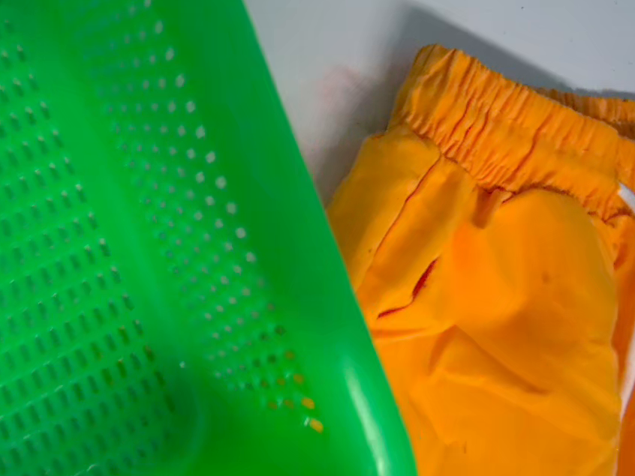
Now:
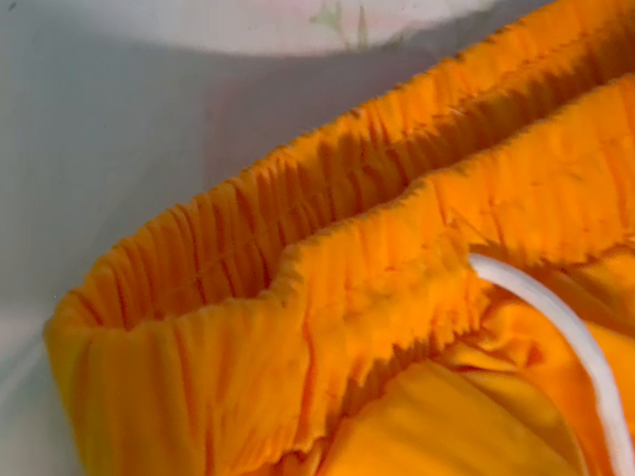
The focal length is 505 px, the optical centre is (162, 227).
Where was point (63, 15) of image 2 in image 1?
hidden
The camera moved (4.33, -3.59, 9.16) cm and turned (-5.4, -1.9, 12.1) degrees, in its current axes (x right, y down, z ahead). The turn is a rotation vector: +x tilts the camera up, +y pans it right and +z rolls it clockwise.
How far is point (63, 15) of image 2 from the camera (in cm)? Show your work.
Same point in image 1: hidden, so can't triangulate
Depth ≈ 13.3 cm
